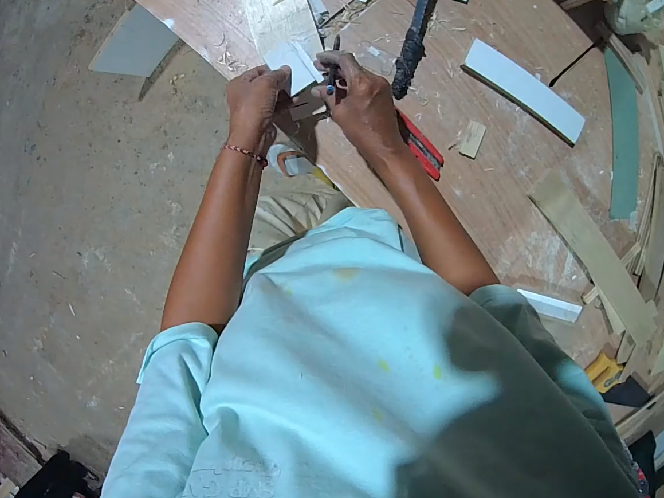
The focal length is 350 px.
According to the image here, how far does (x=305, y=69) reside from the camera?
0.360 metres

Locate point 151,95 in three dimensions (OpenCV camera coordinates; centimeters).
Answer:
(-68.2, -60.3, 113.5)

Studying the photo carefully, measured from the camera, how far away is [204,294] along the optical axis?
11.43 inches

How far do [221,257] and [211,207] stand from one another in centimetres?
4.7

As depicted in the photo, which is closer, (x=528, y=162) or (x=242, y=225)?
(x=242, y=225)

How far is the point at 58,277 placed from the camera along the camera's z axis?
1495 mm

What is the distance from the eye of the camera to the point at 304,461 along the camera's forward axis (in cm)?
16.8

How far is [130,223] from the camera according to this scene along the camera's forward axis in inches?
51.64

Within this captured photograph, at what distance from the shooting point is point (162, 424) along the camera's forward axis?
7.42 inches

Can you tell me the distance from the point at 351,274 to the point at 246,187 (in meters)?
0.126

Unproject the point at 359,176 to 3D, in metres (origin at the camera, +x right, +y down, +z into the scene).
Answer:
(0.037, -0.096, 0.461)

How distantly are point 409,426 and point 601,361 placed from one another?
0.646m

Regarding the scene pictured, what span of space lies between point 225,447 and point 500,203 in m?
0.455

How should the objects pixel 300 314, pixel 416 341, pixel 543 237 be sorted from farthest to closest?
pixel 543 237, pixel 300 314, pixel 416 341

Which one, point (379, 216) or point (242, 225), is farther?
point (379, 216)

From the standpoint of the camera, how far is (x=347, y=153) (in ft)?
1.497

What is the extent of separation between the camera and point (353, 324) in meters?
0.255

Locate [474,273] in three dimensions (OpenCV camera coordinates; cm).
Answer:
(14.3, 2.3, 33.3)

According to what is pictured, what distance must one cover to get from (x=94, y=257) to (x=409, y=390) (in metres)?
1.663

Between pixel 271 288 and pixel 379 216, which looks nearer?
pixel 271 288

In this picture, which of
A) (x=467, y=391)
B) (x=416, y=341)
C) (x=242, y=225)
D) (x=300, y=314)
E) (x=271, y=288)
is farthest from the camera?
(x=242, y=225)

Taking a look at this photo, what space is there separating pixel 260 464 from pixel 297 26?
45.4 centimetres

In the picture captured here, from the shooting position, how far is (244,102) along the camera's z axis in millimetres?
313
